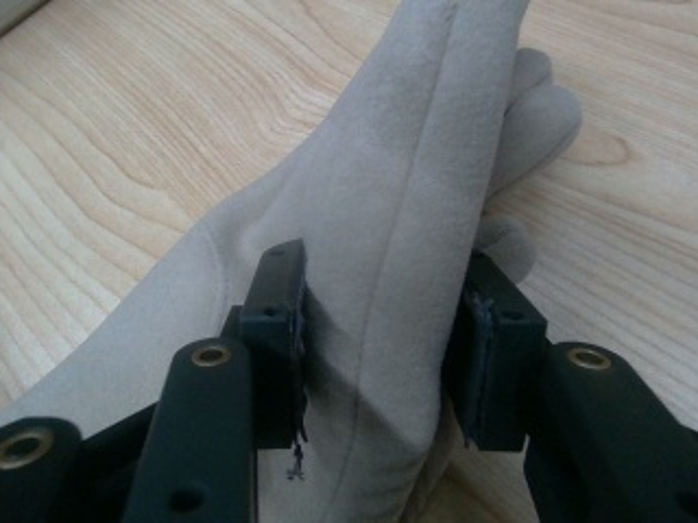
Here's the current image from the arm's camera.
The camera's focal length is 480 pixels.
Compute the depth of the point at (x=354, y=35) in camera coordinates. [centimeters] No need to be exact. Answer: 17 cm.
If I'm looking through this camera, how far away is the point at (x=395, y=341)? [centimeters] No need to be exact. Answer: 8 cm.
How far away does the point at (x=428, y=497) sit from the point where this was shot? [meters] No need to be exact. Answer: 0.09 m.
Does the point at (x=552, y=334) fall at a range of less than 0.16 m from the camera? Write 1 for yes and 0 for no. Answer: 1
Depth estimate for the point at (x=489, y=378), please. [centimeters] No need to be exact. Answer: 7 cm.
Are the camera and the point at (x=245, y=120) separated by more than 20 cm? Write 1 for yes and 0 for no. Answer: 0
